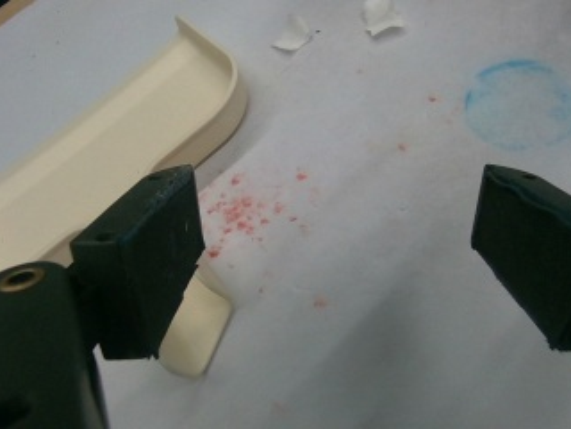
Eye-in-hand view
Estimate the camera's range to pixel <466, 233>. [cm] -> 13.8
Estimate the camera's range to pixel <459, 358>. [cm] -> 12.0
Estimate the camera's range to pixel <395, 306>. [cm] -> 13.4
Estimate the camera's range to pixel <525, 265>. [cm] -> 8.0
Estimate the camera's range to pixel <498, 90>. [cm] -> 16.1
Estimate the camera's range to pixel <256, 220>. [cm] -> 17.0
